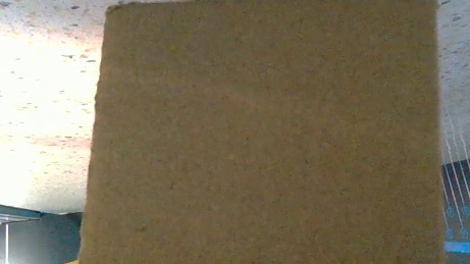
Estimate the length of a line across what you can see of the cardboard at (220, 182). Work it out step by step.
Physical size ≈ 4.8 cm
Edge pixels: (88, 182), (440, 182)
Size in the image = 440 − 88 = 352 px
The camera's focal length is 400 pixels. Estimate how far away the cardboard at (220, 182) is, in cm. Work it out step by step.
Depth = focal length × physical size ÷ size in the image = 400 × 4.8 ÷ 352 = 5.5 cm
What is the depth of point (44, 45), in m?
0.110
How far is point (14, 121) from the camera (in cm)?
17.4
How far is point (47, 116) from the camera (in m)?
0.172
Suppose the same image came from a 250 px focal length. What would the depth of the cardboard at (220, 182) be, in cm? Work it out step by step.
Depth = focal length × physical size ÷ size in the image = 250 × 4.8 ÷ 352 = 3.4 cm
